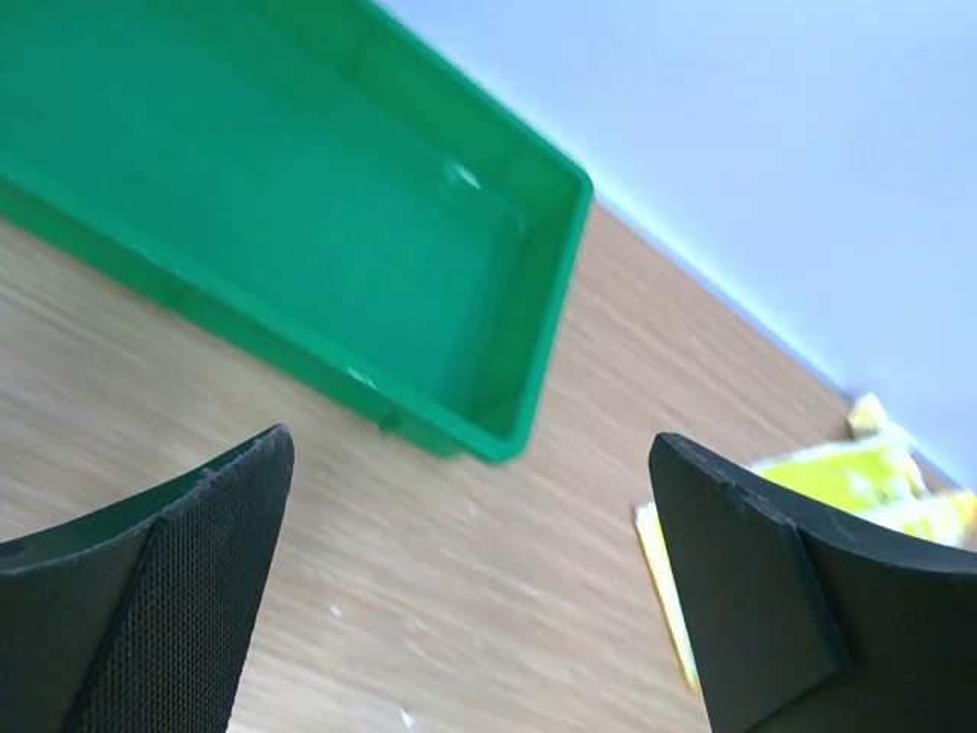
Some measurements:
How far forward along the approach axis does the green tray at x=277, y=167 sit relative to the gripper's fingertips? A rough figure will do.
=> 0.25 metres
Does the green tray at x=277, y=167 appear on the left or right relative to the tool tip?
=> left
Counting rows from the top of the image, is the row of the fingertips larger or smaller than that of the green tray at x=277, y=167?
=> larger
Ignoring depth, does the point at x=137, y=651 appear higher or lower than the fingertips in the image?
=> lower
